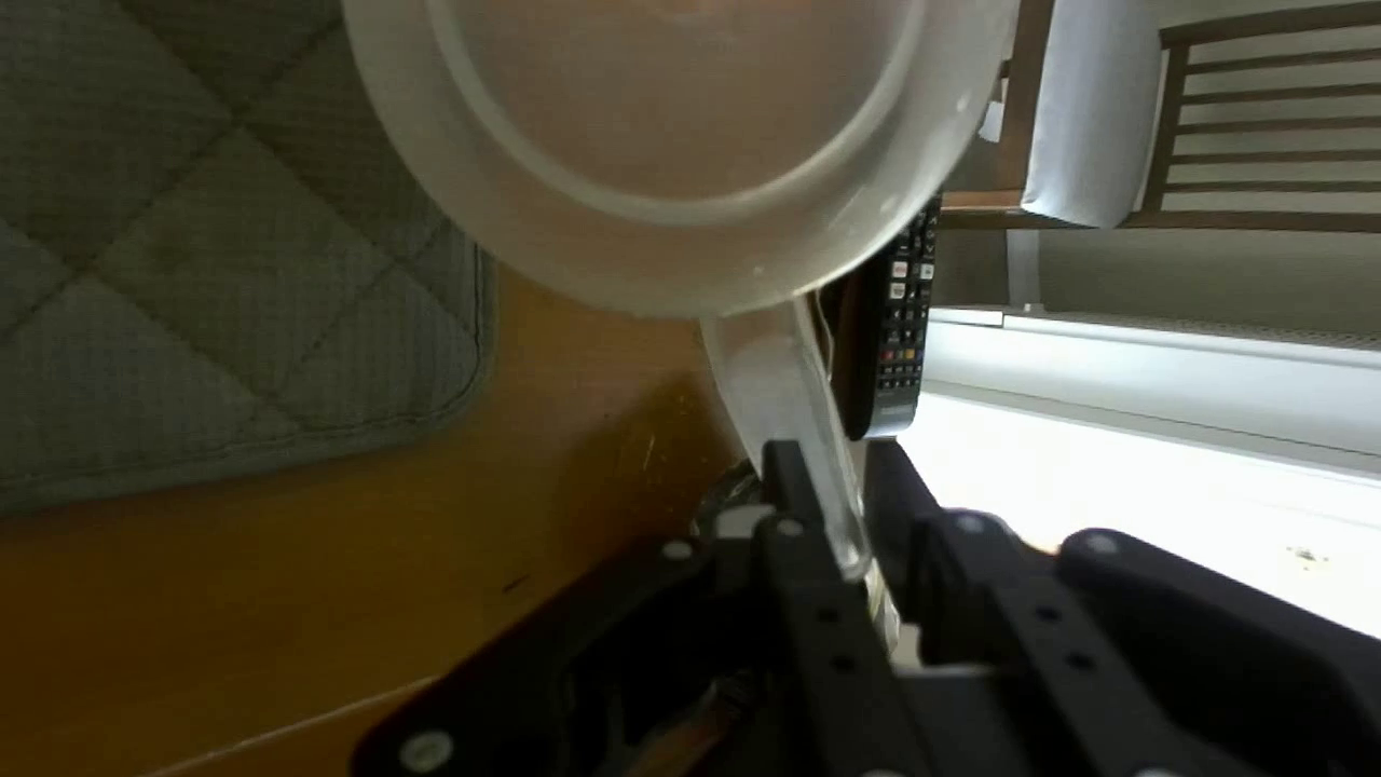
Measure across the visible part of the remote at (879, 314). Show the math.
True size: about 4.0 cm
Opposite edges: (849, 311), (925, 321)
Size in pixels = sqrt((925 - 849)^2 + (321 - 311)^2) = 77 px
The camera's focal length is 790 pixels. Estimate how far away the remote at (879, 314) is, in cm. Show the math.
Distance from the camera = focal length * true size / size in pixels = 790 * 4.0 / 77 = 41.0 cm
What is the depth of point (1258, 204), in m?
1.416
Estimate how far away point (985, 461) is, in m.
1.556
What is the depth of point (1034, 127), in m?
1.366
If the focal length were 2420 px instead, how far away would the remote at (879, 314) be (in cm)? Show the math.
Distance from the camera = focal length * true size / size in pixels = 2420 * 4.0 / 77 = 125.7 cm
